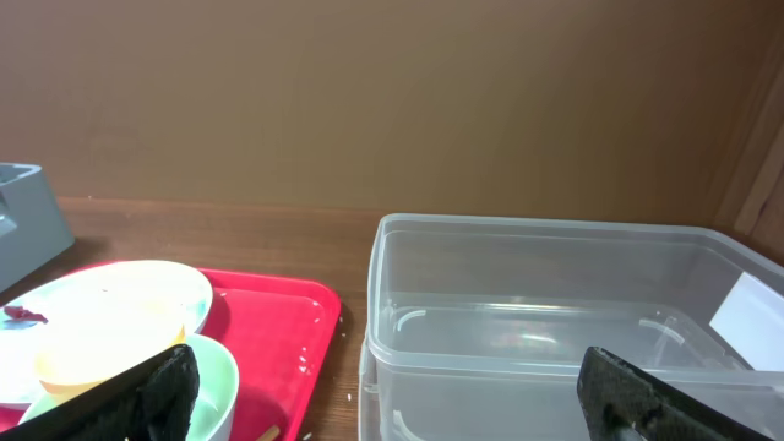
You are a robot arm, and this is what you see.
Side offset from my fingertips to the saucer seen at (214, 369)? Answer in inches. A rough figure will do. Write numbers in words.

Left by five inches

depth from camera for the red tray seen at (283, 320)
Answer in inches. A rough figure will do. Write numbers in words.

Fifteen inches

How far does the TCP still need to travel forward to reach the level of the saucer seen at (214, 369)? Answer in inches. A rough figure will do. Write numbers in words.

Five inches

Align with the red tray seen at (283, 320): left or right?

Left

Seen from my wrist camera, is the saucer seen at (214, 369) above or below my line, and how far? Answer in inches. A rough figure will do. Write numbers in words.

Down by six inches

